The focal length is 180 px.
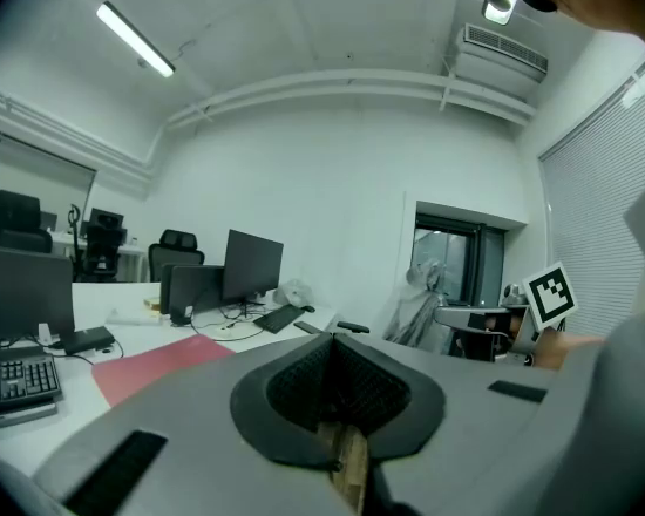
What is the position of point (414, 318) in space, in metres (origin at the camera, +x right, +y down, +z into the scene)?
(0.479, 0.324, 0.843)

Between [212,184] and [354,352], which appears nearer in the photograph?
[354,352]

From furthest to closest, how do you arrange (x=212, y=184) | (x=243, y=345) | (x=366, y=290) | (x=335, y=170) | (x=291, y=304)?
1. (x=212, y=184)
2. (x=335, y=170)
3. (x=366, y=290)
4. (x=291, y=304)
5. (x=243, y=345)

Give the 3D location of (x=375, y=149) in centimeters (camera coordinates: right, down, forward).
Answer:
(51.3, -105.3, 149.2)

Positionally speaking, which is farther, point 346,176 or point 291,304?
point 346,176

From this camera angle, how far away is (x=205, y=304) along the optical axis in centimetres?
84.1

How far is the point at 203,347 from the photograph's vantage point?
1.837 feet

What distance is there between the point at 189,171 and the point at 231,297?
2451 mm

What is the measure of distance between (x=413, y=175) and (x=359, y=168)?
506 millimetres

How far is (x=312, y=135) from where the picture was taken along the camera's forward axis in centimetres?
166.9

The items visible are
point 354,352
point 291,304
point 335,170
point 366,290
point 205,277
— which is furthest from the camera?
point 335,170

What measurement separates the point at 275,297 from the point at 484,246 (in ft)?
6.630

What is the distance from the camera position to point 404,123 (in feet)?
4.697

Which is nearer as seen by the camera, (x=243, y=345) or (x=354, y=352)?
(x=354, y=352)

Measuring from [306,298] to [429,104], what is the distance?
2.408m

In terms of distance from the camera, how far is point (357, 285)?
145.8 cm

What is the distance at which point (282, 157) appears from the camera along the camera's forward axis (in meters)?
1.740

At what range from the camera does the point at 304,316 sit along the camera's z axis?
118.2 cm

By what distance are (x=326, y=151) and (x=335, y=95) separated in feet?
2.925

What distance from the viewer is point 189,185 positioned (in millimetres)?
2094

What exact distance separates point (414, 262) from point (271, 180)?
1.725 metres

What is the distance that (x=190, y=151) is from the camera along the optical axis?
2180 millimetres

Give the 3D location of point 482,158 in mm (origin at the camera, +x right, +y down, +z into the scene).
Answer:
(1590, -972, 1217)
